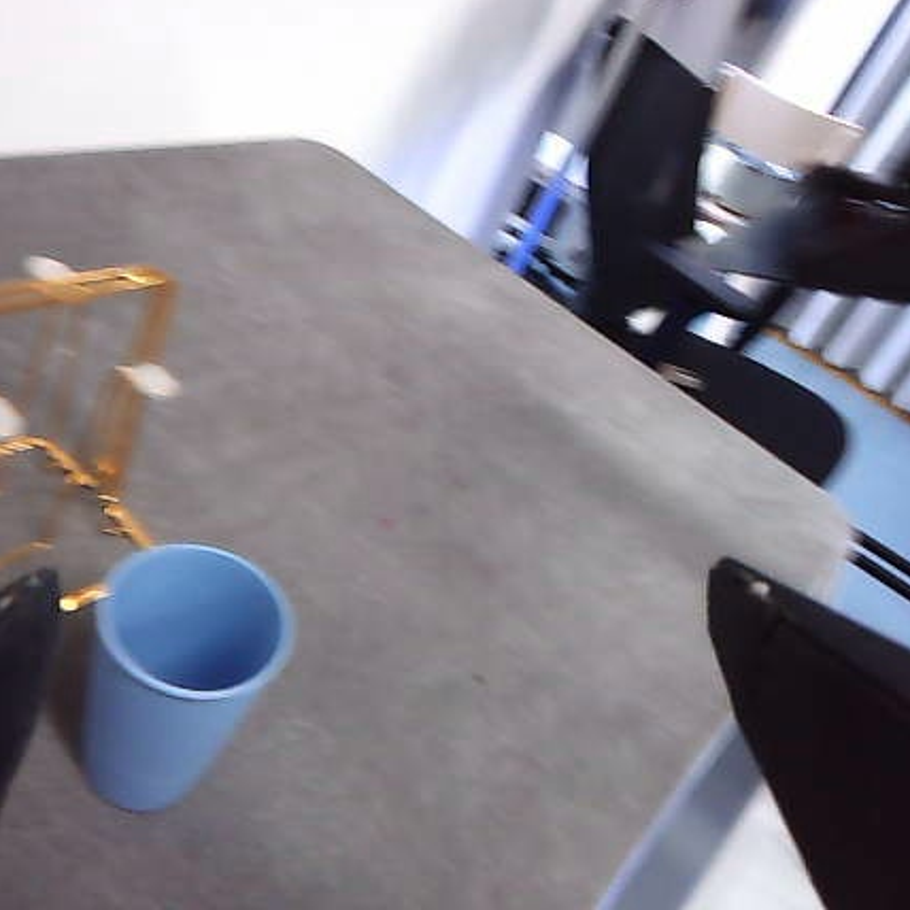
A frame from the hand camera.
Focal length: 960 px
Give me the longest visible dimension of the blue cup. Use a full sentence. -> The longest measurement of the blue cup is around 11.8 cm.
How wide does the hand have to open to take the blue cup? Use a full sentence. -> From the image, the width of the blue cup is estimated at 7.5 cm.
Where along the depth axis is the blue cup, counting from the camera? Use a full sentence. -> The camera sees the blue cup at a depth of 46.5 cm.
